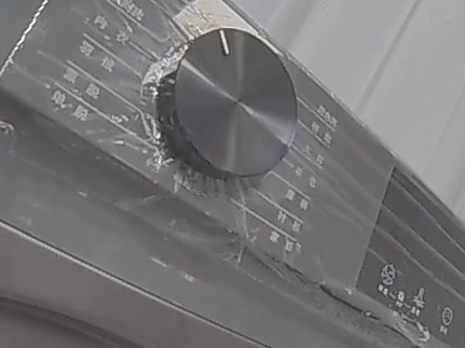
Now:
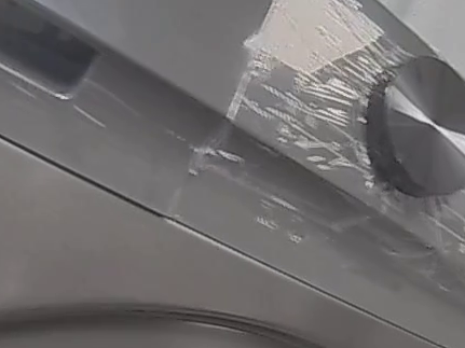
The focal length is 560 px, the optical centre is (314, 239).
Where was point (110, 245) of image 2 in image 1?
out of view
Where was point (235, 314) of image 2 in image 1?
[10, 291]
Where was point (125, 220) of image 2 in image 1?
out of view
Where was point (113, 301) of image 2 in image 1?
out of view
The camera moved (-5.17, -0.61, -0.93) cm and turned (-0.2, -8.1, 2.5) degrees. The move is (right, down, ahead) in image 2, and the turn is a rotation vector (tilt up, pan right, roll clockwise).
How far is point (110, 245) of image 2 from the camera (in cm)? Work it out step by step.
Same point in image 1: out of view, so can't triangulate
Estimated depth ≈ 18.2 cm
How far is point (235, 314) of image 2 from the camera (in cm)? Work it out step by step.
Same point in image 1: (10, 291)
Lens distortion: too large to triangulate
Estimated depth ≈ 21.2 cm
